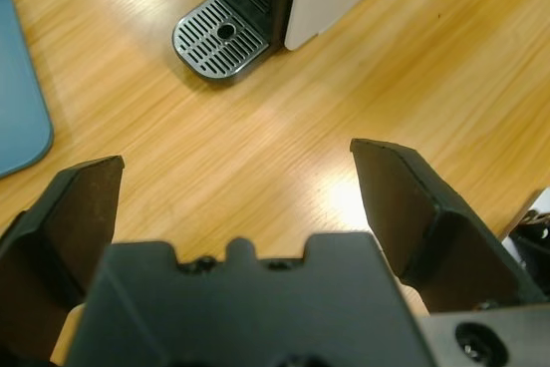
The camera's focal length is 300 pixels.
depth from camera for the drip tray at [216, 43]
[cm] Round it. 30 cm
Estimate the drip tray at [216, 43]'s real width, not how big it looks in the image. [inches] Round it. 3 in
